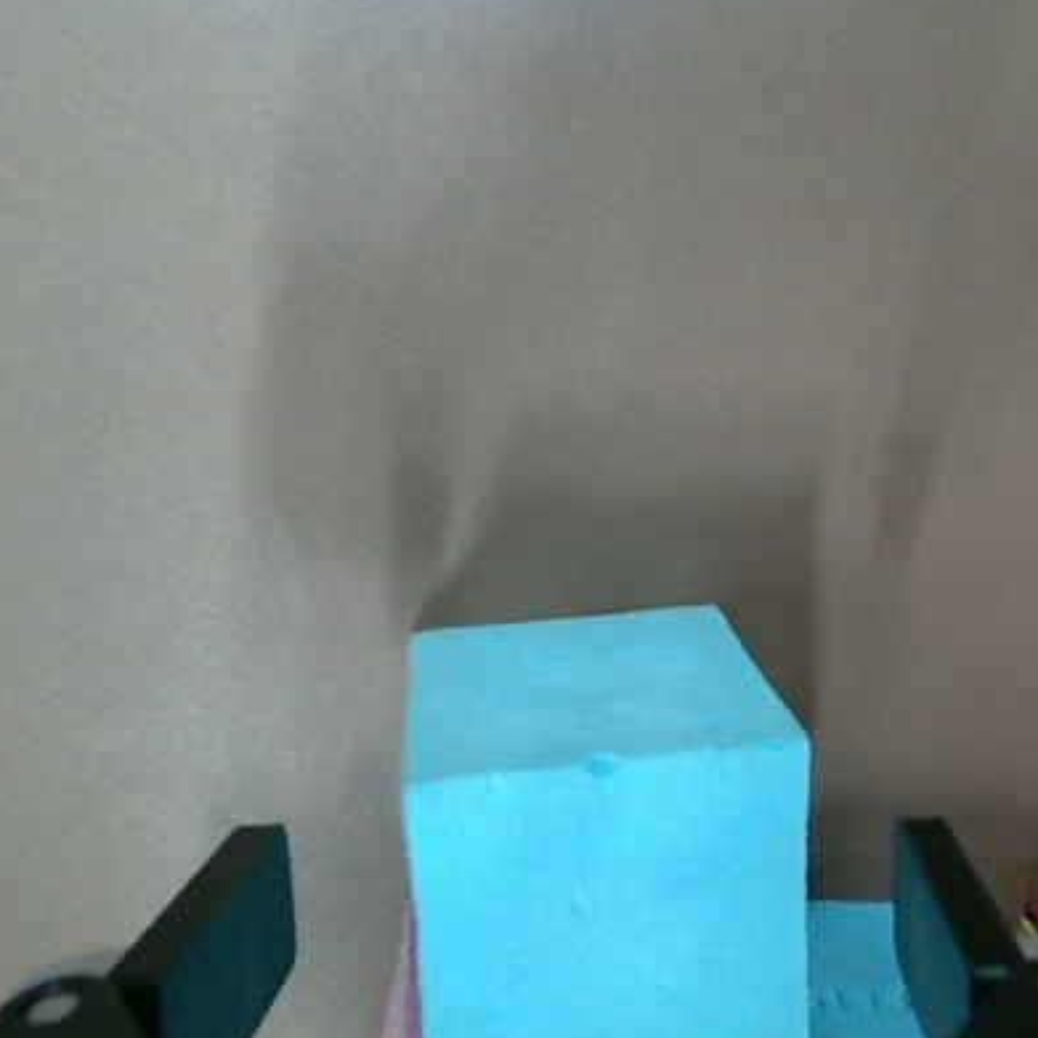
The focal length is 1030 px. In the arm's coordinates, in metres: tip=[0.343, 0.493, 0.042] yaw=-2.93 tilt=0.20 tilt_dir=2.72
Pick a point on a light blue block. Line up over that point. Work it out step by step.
Light blue block: pixel (606, 842)
Spot straight below the gripper: (594, 832)
Offset right in the image ~ 0.001 m
Offset up in the image ~ 0.008 m
Image right, in the arm's axes = (cos(yaw), sin(yaw)) = (cos(-2.93), sin(-2.93)) = (-0.978, -0.210)
Image up, in the arm's axes = (-sin(yaw), cos(yaw)) = (0.210, -0.978)
Move = offset right * image right + offset up * image up = 0.001 * (-0.978, -0.210) + 0.008 * (0.210, -0.978) = (0.001, -0.008) m
New position = tip + move = (0.343, 0.493) + (0.001, -0.008) = (0.344, 0.485) m
Distance to move = sqrt(0.001**2 + (-0.008)**2) = 0.008 m
Already lined up (within 0.02 m)? 0.008 < 0.02, so yes
